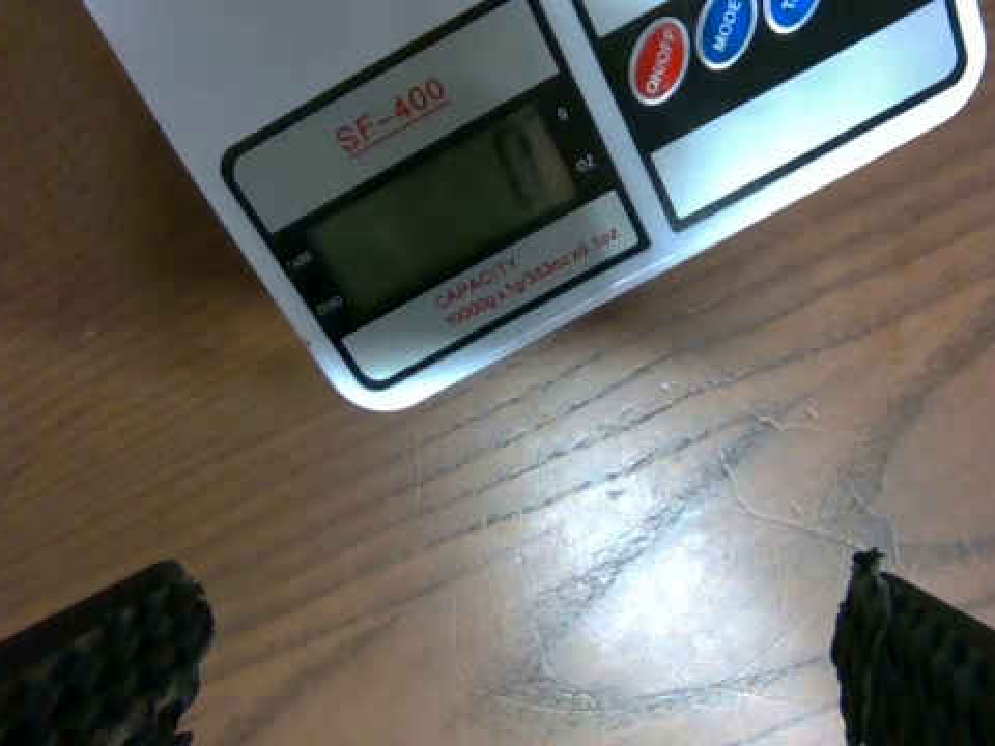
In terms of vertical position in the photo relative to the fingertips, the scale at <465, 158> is further up.
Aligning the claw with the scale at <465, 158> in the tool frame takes 11 millimeters to the left and 52 millimeters up.
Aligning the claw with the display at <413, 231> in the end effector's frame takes 22 millimeters to the left and 38 millimeters up.
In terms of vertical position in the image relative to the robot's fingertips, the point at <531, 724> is further down.
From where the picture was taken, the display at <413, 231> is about 136 millimeters away.
